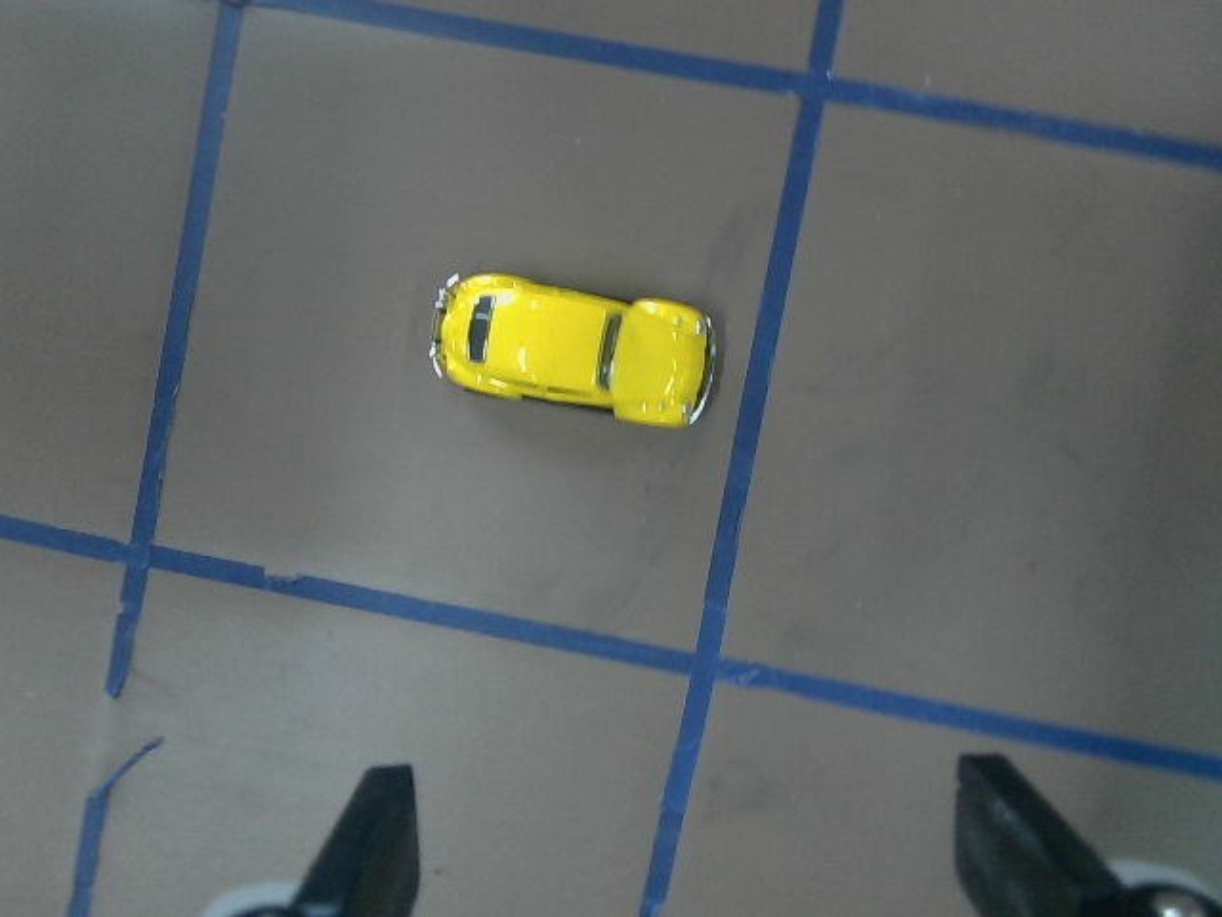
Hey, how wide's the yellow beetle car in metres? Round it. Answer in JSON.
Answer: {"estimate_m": 0.04}
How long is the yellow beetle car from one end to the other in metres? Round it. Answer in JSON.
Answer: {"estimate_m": 0.11}
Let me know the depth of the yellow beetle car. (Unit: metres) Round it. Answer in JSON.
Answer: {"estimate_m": 0.34}
